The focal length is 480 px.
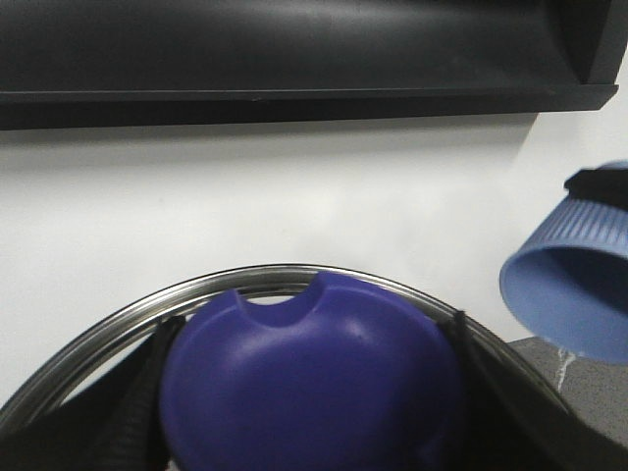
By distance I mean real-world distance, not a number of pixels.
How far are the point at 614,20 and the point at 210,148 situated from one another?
34.4 centimetres

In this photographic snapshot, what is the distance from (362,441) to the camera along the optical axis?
0.305 ft

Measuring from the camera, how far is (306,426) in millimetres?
93

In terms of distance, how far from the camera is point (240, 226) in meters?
0.417

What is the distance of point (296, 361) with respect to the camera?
0.325 ft

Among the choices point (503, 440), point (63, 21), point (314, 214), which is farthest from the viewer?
point (314, 214)

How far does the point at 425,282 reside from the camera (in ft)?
1.714

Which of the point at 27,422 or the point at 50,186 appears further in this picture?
the point at 50,186

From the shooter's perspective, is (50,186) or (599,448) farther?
(50,186)

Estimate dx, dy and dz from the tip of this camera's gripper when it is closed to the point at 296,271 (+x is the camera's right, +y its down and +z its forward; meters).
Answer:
(-0.007, -0.010, 0.082)

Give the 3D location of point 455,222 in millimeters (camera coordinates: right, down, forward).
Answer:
(147, 7, 506)

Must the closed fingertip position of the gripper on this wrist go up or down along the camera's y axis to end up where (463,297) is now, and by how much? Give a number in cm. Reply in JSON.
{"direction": "down", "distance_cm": 6.0}

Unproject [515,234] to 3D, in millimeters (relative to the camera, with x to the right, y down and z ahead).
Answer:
(225, 20, 545)

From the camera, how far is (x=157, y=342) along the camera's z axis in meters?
0.098

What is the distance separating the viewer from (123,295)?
0.400 metres

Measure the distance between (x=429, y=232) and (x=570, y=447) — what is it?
43.3cm

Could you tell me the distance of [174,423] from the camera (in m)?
0.086

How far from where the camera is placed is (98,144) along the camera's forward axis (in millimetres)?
351

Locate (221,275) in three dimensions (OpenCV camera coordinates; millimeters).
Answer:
(-37, 23, 191)

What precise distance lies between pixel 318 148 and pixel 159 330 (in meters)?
0.330

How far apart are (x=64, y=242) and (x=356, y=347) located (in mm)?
330

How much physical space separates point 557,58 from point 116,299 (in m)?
0.428

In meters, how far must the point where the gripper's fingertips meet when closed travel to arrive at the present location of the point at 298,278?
0.080

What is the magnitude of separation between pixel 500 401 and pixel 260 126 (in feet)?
1.081

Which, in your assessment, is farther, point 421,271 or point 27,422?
point 421,271

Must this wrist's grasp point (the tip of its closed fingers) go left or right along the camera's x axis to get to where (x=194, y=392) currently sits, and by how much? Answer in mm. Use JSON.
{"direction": "left", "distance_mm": 22}

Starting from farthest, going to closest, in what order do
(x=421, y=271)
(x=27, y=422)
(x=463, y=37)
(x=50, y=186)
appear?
(x=421, y=271) > (x=463, y=37) > (x=50, y=186) > (x=27, y=422)
